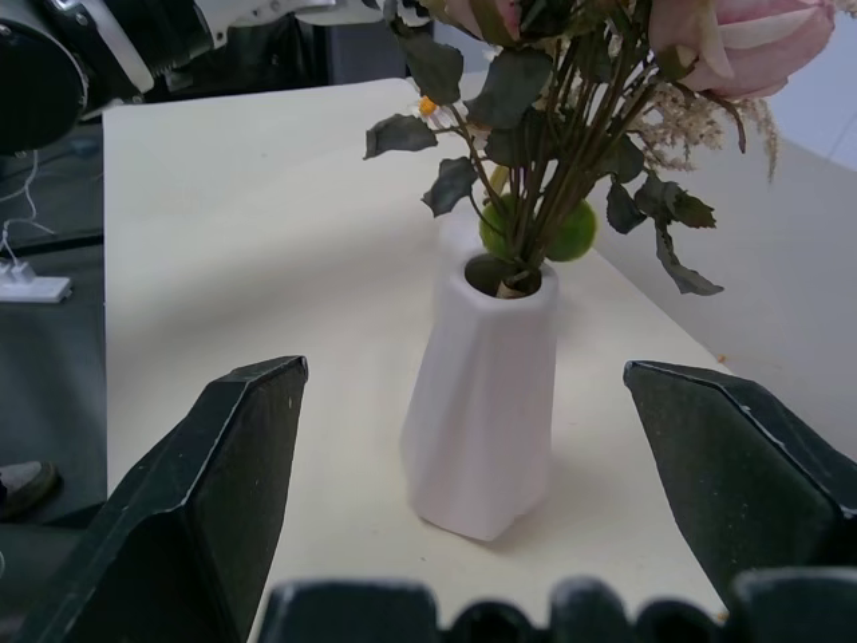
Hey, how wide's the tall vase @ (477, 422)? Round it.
It's about 6 centimetres across.
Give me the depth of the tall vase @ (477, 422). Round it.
Looks like 22 centimetres.
